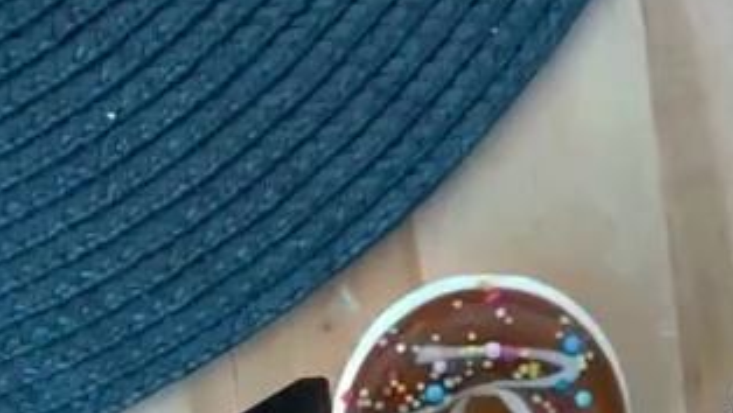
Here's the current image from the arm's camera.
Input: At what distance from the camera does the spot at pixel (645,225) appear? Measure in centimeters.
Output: It's about 13 cm away.
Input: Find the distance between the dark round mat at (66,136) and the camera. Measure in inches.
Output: The dark round mat at (66,136) sits about 5 in away.
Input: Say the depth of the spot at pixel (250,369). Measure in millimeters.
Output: That's 130 mm.
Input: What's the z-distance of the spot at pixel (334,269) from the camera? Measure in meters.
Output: The depth is 0.13 m.
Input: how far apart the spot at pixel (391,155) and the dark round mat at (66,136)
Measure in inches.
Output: ~2 in
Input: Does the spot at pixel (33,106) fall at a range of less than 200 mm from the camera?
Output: Yes.
